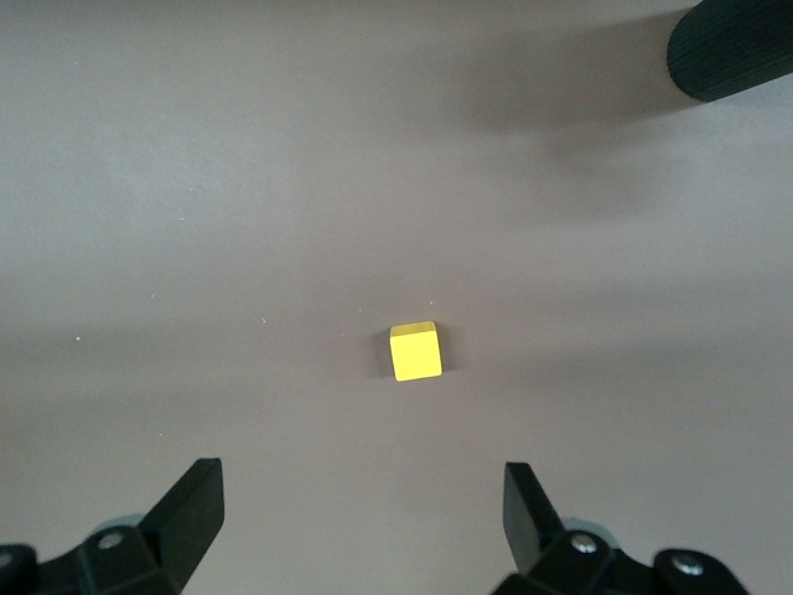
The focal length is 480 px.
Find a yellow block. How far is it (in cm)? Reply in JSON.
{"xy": [414, 341], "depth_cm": 49.5}
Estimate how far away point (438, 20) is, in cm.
48.6
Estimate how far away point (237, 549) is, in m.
0.599
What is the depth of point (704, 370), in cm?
54.6
